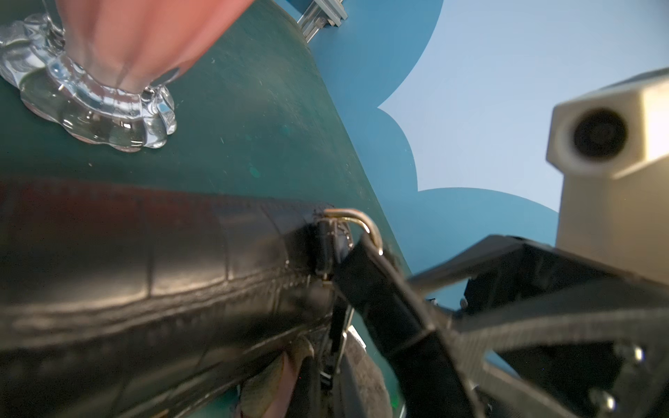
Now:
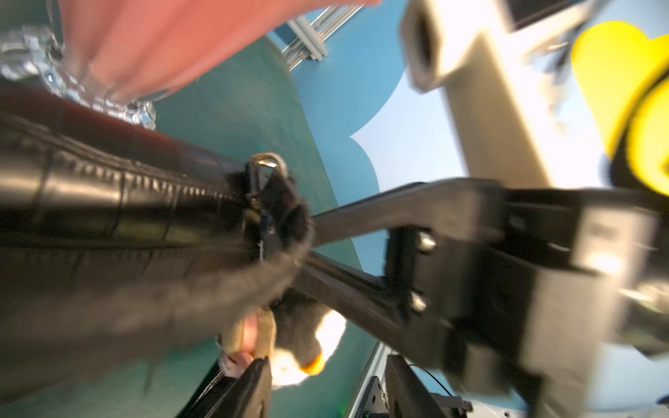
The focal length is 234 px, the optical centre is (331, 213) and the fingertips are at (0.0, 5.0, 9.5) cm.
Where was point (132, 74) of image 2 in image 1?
[138, 50]
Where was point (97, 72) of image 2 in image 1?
[101, 53]
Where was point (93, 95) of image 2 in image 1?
[102, 84]
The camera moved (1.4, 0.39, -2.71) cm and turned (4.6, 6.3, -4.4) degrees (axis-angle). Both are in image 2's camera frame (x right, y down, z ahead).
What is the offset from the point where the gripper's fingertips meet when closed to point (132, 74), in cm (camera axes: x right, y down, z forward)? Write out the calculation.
In image 1: (138, 50)
Lens distortion: small
Corrected for the turn = (138, 50) rotated by (-4.6, -6.3, 4.4) degrees = (117, 47)
Disparity in y = 47 - 74 = -27 px
Pixels from centre = 47 - 213 = -166 px
Depth = (focal length * move down - pixels from centre * move ahead) / disparity = (234 * 0.39 - (-166) * (-2.71)) / (-27) = (91.26 - 449.86) / (-27) = -358.6 / (-27) = 13.3 cm
Right of the camera ≈ -11.4 cm
Down from the camera ≈ -7.5 cm
From the fingertips = (right, down, depth) - fingertips = (-11.4, -7.5, 13.3) - (0.0, 5.0, 9.5) = (-11.4, -12.5, 3.8) cm
Would closing now pinch that exact spot? no
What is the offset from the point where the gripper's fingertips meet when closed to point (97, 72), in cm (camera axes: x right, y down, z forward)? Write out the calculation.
In image 1: (101, 53)
Lens distortion: small
Corrected for the turn = (101, 53) rotated by (-4.6, -6.3, 4.4) degrees = (74, 44)
Disparity in y = 44 - 72 = -28 px
Pixels from centre = 44 - 213 = -169 px
Depth = (focal length * move down - pixels from centre * move ahead) / disparity = (234 * 0.39 - (-169) * (-2.71)) / (-28) = (91.26 - 457.99) / (-28) = -366.73 / (-28) = 13.1 cm
Right of the camera ≈ -13.1 cm
Down from the camera ≈ -7.5 cm
From the fingertips = (right, down, depth) - fingertips = (-13.1, -7.5, 13.1) - (0.0, 5.0, 9.5) = (-13.1, -12.5, 3.6) cm
Would closing now pinch that exact spot? no
